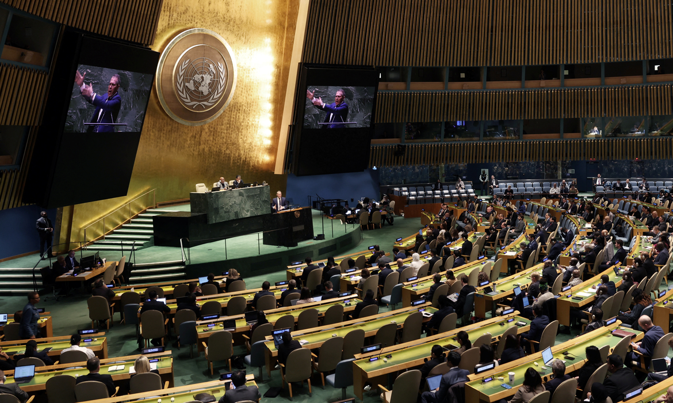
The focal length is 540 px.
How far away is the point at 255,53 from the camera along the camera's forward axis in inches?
831

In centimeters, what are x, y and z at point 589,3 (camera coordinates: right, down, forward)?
(1121, -874, 2394)

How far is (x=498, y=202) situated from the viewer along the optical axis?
2327 centimetres

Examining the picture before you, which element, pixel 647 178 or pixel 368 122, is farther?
pixel 647 178

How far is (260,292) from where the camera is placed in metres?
10.2

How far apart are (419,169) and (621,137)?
981 centimetres

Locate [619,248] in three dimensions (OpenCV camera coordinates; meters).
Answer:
(6.76, 1.13, 12.91)

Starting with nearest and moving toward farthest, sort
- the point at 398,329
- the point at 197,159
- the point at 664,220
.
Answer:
1. the point at 398,329
2. the point at 664,220
3. the point at 197,159

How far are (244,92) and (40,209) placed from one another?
8.40 m

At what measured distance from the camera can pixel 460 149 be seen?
26.2 meters

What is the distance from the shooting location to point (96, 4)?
44.1ft

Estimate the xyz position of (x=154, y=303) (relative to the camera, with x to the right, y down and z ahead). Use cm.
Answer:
(-320, 180, 952)

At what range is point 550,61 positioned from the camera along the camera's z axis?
2459cm

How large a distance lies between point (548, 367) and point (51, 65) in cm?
1276

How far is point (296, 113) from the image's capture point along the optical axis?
2136cm

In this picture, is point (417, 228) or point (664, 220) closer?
point (664, 220)

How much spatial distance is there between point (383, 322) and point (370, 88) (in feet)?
50.9

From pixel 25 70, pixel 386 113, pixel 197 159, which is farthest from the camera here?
pixel 386 113

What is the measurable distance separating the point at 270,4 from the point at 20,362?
56.1ft

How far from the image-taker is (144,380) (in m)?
6.50

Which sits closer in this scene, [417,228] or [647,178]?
[417,228]

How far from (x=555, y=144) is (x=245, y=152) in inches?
591

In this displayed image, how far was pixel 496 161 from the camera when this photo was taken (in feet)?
86.7
